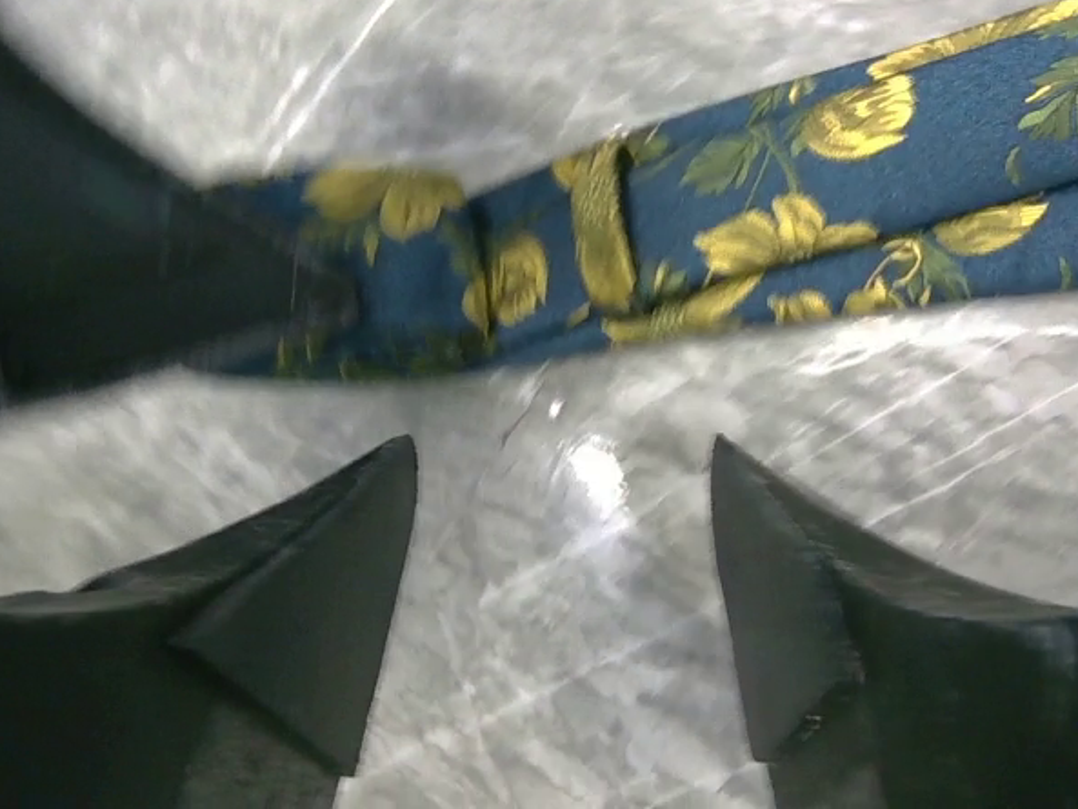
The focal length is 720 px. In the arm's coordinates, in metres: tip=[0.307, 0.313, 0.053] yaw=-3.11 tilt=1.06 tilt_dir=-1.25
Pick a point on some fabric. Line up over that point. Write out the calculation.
Fabric: at (964, 164)
Spot straight below the gripper: (638, 456)
Gap right in the picture ≈ 0.078 m
Gap up in the picture ≈ 0.060 m
Picture right, in the arm's axes = (cos(yaw), sin(yaw)) = (cos(-3.11), sin(-3.11)) = (-1.000, -0.032)
Picture up, in the arm's axes = (-sin(yaw), cos(yaw)) = (0.032, -1.000)
Move = gap right × picture right + gap up × picture up = 0.078 × (-1.000, -0.032) + 0.060 × (0.032, -1.000) = (-0.076, -0.062) m
Goal = tip + move = (0.307, 0.313) + (-0.076, -0.062) = (0.231, 0.251) m
Length of the move = √((-0.076)² + (-0.062)²) = 0.098 m
Already lined up (within 0.02 m)? 0.098 ≥ 0.02, so no
